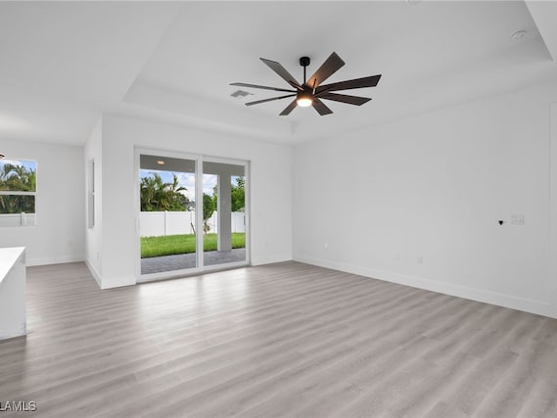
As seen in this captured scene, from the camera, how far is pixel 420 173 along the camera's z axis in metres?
4.69

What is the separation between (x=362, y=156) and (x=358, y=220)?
1.20 m

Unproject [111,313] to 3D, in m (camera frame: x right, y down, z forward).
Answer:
(-1.97, 1.23, 3.58)

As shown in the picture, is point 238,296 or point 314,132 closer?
point 238,296

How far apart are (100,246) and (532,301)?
600 cm

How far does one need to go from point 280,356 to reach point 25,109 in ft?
16.7

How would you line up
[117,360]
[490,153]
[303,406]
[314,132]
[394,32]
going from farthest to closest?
[314,132], [490,153], [394,32], [117,360], [303,406]

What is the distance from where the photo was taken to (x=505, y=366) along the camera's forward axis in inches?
93.4

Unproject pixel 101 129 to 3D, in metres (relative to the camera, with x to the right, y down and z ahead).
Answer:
(-2.72, -1.22, 4.67)

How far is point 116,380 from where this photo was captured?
7.26 ft

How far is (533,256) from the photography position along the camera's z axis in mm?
3608

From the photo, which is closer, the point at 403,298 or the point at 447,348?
the point at 447,348

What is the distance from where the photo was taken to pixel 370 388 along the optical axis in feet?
6.95

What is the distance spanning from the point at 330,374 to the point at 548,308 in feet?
9.77

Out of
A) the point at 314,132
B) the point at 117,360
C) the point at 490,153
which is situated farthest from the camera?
the point at 314,132

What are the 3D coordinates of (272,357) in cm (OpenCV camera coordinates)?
(-5, 125, 253)

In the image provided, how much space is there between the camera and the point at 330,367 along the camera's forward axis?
93.8 inches

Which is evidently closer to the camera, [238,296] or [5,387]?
[5,387]

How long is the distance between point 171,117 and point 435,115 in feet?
13.4

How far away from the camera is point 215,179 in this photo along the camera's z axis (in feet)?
20.1

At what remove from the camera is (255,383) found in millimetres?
2178

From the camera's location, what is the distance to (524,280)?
12.0 ft

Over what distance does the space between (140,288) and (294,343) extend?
2943 millimetres
